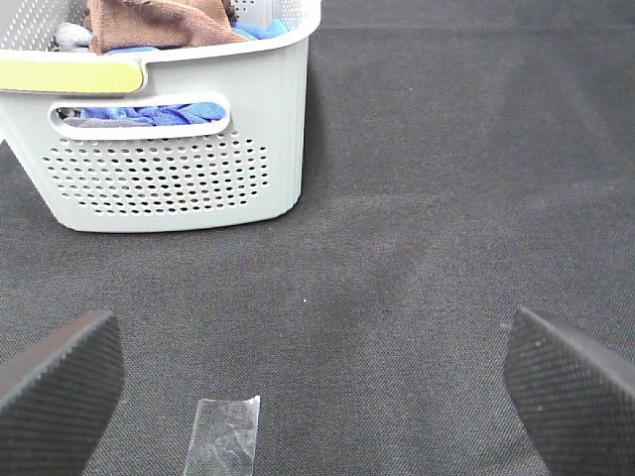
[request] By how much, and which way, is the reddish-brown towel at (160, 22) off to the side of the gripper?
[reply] Left by 13.7 cm
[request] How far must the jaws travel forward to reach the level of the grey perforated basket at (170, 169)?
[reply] 26.6 cm
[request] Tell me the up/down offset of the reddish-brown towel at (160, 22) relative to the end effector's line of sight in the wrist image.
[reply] Up by 7.8 cm
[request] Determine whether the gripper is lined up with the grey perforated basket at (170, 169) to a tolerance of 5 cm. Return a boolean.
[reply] False
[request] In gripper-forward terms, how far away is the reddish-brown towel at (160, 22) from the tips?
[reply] 38.8 cm
